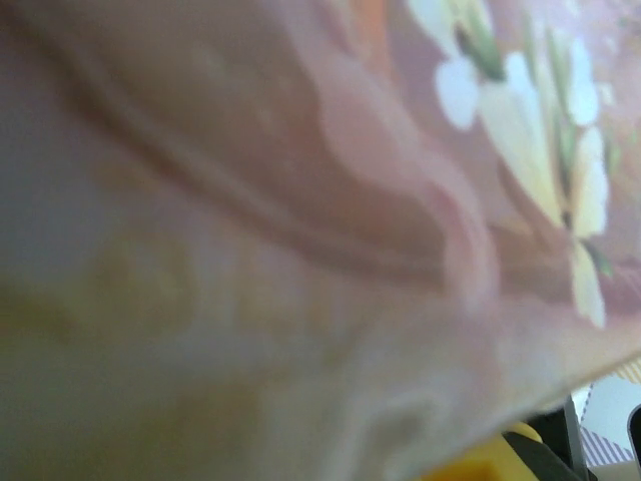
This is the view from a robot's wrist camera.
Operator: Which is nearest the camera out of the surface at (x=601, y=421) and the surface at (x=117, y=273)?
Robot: surface at (x=117, y=273)
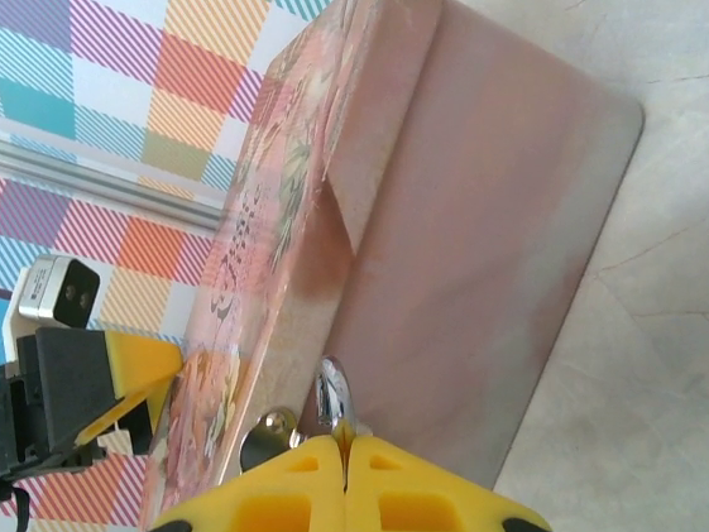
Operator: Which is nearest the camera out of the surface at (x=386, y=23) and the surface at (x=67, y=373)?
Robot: surface at (x=386, y=23)
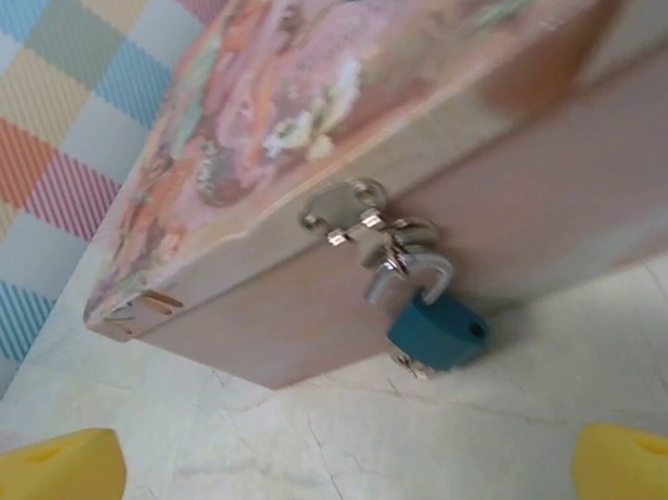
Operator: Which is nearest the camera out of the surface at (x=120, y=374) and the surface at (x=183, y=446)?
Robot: surface at (x=183, y=446)
